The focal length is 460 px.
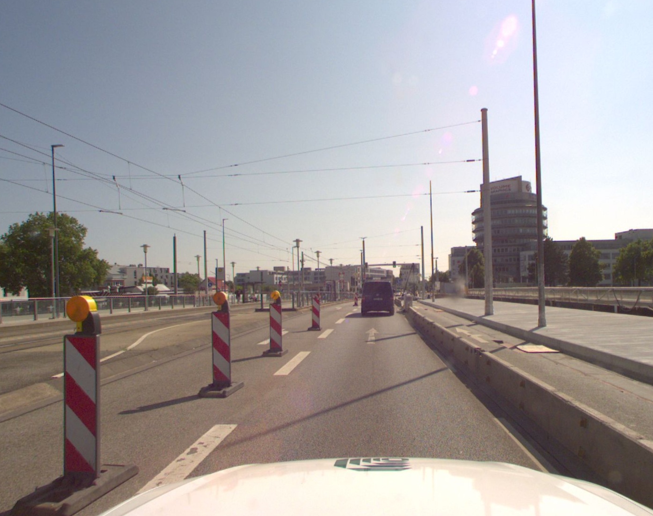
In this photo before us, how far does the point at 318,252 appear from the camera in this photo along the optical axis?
3967 centimetres

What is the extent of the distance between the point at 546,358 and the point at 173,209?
18.9 m

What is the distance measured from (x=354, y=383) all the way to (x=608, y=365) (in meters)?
5.27

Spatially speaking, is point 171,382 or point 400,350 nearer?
point 171,382

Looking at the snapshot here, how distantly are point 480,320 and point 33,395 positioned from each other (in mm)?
17153

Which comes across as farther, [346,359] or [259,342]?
[259,342]

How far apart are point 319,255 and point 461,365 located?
1251 inches

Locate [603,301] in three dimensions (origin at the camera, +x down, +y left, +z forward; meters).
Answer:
(1.98, -13.09, 20.36)

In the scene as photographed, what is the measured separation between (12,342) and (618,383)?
14.7 m

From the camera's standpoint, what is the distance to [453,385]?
676 centimetres

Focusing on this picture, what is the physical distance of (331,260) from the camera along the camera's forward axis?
4875 centimetres

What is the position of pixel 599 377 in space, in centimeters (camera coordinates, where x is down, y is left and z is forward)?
(206, -483, 756)

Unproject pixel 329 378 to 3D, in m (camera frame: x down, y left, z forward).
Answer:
(2.02, -0.08, 7.70)

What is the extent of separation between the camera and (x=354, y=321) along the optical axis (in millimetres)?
20915

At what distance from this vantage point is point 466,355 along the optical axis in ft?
25.9

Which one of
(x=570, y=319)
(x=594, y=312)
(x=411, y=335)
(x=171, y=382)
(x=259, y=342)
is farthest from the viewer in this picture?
(x=594, y=312)

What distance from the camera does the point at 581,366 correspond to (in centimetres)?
857

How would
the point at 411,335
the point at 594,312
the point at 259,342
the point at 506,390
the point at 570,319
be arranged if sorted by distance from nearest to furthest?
the point at 506,390 < the point at 259,342 < the point at 411,335 < the point at 570,319 < the point at 594,312

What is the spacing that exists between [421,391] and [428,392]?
0.47 ft

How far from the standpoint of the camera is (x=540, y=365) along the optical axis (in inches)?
331

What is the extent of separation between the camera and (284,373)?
829 centimetres

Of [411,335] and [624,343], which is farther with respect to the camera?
[411,335]

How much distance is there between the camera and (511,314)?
65.9 feet
